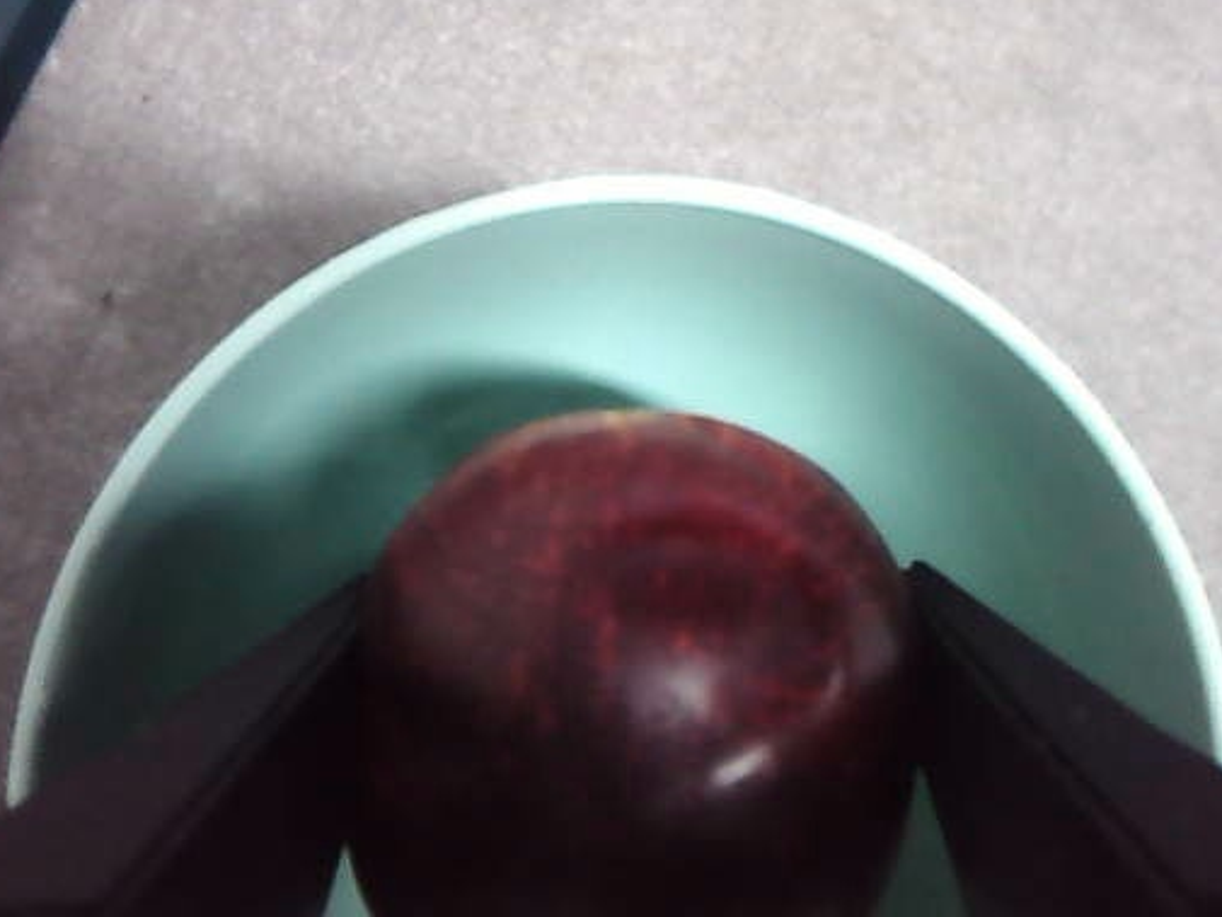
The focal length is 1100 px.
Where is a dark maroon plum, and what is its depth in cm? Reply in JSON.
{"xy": [640, 625], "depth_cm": 9.1}
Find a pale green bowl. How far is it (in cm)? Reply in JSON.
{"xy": [748, 306], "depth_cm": 14.4}
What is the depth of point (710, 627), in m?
0.09
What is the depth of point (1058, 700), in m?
0.09
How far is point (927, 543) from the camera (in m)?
0.15
